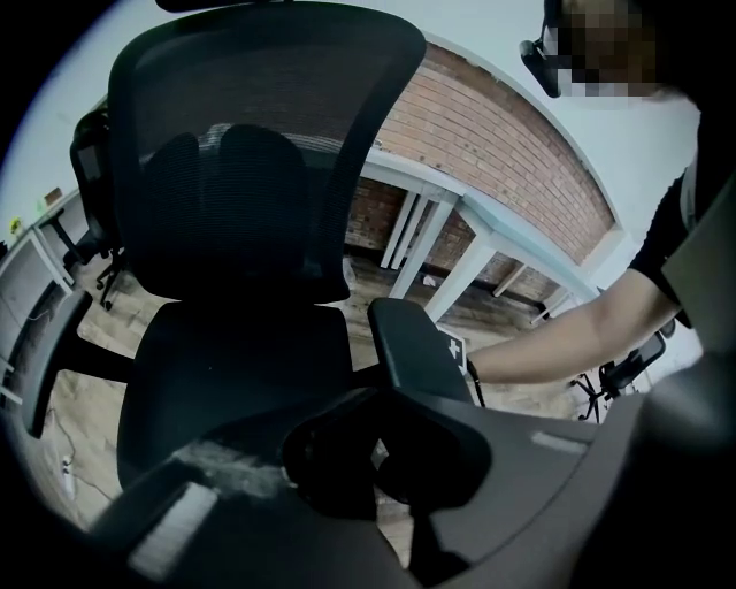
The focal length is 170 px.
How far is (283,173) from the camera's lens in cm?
18.7

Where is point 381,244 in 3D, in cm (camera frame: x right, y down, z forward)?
(4.4, -42.9, 121.8)

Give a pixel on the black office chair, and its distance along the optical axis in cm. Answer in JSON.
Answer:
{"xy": [247, 197], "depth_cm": 19.0}

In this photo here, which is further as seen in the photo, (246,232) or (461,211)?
(461,211)

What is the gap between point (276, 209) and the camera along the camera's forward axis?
0.21 metres

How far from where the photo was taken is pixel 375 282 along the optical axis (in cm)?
117.6

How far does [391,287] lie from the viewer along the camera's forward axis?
1192mm

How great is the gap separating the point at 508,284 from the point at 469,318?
654mm

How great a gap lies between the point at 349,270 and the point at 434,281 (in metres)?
0.73

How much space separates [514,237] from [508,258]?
1.23 metres

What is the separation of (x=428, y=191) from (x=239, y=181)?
0.48m

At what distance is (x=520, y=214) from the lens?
3.135 feet

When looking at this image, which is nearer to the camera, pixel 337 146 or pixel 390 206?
pixel 337 146

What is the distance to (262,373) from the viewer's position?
0.863ft

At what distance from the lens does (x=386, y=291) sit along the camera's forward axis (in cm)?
115.6

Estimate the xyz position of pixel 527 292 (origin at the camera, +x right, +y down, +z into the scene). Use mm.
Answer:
(1647, -117, 1524)

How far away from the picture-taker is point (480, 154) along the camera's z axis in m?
0.72

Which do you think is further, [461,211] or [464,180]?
[464,180]
